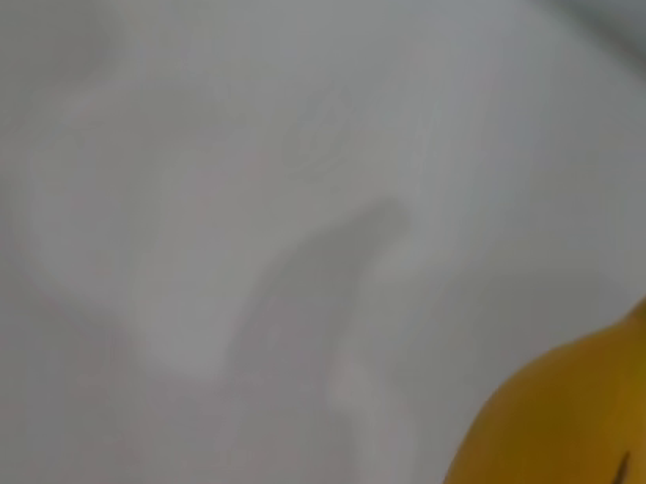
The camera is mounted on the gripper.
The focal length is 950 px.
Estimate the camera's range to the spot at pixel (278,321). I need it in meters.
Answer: 0.328 meters
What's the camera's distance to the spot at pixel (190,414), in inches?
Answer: 12.0 inches
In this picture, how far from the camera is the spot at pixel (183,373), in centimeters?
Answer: 30.6 centimeters
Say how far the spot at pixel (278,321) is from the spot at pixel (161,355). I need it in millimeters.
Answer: 44 millimeters
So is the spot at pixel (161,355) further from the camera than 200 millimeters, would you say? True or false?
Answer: true
